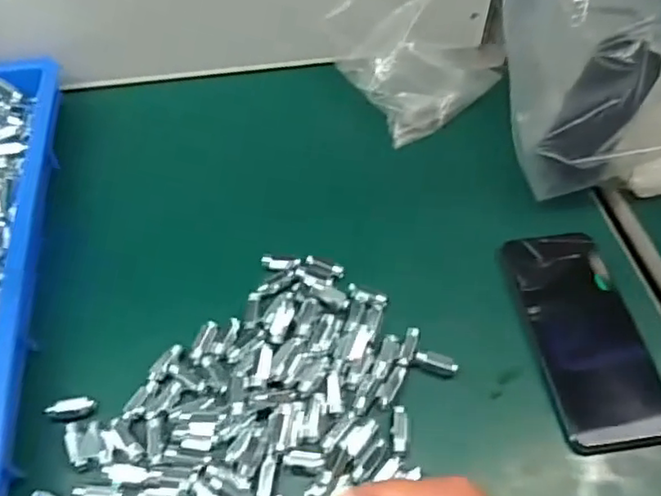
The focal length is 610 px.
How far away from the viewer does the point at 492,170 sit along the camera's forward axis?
52.3 centimetres

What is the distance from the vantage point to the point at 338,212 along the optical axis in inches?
21.63

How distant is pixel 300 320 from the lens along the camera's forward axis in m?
0.405

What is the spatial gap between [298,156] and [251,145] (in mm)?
43

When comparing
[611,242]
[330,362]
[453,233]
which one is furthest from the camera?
[453,233]

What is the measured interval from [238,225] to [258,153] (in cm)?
6.8

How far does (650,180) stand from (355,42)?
0.270m

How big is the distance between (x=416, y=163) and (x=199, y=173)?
0.192 meters

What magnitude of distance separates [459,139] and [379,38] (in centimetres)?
11.4

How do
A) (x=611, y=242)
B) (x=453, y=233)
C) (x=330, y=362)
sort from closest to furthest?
(x=330, y=362)
(x=611, y=242)
(x=453, y=233)

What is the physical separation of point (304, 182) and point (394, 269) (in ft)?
0.369

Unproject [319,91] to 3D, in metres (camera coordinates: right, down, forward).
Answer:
(-0.010, -0.143, 0.551)

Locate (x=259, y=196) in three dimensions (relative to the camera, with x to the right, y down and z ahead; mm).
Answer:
(-63, -47, 548)

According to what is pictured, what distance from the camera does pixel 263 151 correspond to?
21.64 inches

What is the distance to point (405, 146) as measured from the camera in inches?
21.38

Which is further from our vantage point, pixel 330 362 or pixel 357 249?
pixel 357 249

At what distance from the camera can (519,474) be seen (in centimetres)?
37.7

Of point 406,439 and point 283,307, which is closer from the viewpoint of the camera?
point 406,439

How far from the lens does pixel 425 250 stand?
0.529 meters

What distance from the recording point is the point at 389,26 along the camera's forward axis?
0.528 metres

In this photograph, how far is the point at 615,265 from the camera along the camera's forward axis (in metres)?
0.445

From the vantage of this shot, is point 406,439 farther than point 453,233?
No

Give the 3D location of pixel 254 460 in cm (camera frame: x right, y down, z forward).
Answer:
(-4.4, 12.3, 36.1)
